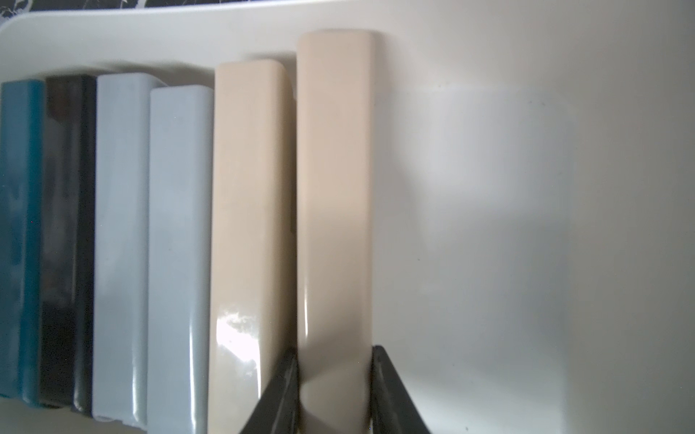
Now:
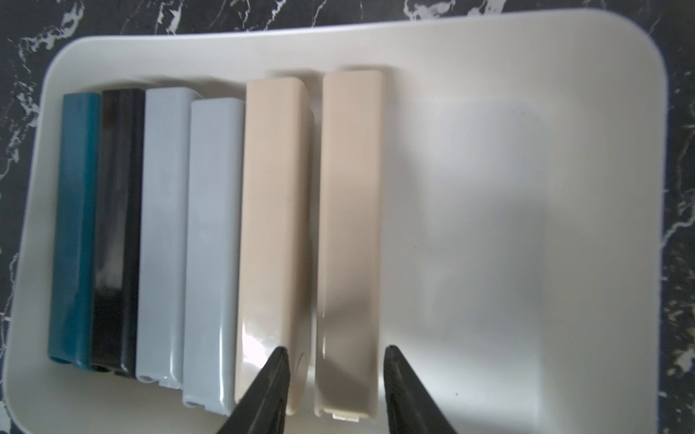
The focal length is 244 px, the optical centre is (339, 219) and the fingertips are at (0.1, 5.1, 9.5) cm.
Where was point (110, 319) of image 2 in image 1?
[61, 350]
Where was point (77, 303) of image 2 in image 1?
[22, 332]
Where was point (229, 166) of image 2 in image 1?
[196, 167]
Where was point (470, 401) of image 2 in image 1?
out of view
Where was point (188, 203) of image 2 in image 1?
[149, 212]
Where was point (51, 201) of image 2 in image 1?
out of view
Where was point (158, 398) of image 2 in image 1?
out of view
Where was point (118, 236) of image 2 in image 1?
[68, 252]
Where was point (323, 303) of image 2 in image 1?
[304, 332]
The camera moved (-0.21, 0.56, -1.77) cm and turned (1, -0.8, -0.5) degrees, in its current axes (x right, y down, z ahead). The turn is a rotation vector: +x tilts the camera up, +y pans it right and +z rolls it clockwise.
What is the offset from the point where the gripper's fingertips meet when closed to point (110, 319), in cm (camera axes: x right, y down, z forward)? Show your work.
Same point in image 1: (61, 350)
Lens distortion: small
Corrected for the turn = (61, 350) rotated by (-1, 0.8, 0.5) degrees = (65, 351)
Parallax in x = 65 − 110 = -45 px
Pixels from centre = 65 − 339 = -274 px
Depth = (focal length × move right − pixels from centre × move ahead) ÷ parallax = (244 × (-0.21) − (-274) × (-1.77)) ÷ (-45) = (-51.24 − 484.98) ÷ (-45) = -536.22 ÷ (-45) = 11.9 cm
Right of the camera ≈ -11.2 cm
Down from the camera ≈ 4.6 cm
Offset = (right, down, depth) − fingertips = (-11.2, 4.6, 11.9) − (0.1, 5.1, 9.5) = (-11.3, -0.5, 2.4) cm
If I closed now, would that point be between the fingertips? no
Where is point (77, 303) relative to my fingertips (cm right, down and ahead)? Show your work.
Same point in image 1: (22, 332)
Lens distortion: small
Corrected for the turn = (22, 332) rotated by (-1, 0.8, 0.5) degrees = (28, 332)
Parallax in x = 28 − 77 = -49 px
Pixels from centre = 28 − 339 = -311 px
Depth = (focal length × move right − pixels from centre × move ahead) ÷ parallax = (244 × (-0.21) − (-311) × (-1.77)) ÷ (-49) = (-51.24 − 550.47) ÷ (-49) = -601.71 ÷ (-49) = 12.3 cm
Right of the camera ≈ -13.3 cm
Down from the camera ≈ 4.0 cm
Offset = (right, down, depth) − fingertips = (-13.3, 4.0, 12.3) − (0.1, 5.1, 9.5) = (-13.4, -1.1, 2.8) cm
If I closed now, would that point be between the fingertips? no
